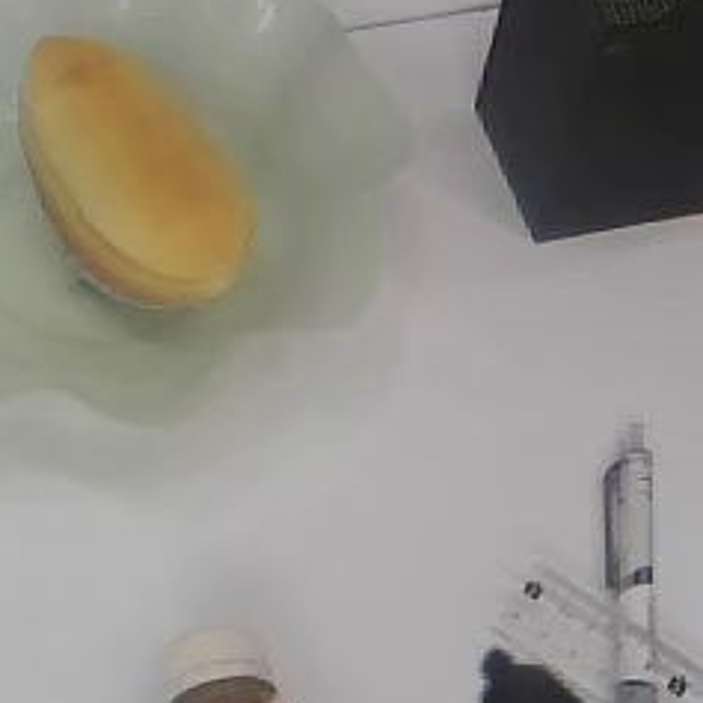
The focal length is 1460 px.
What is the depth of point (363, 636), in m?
0.461
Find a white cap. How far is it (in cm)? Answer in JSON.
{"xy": [212, 657], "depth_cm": 41.9}
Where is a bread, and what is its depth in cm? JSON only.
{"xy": [146, 200], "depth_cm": 47.7}
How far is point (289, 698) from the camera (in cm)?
45.1
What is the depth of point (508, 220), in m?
0.551
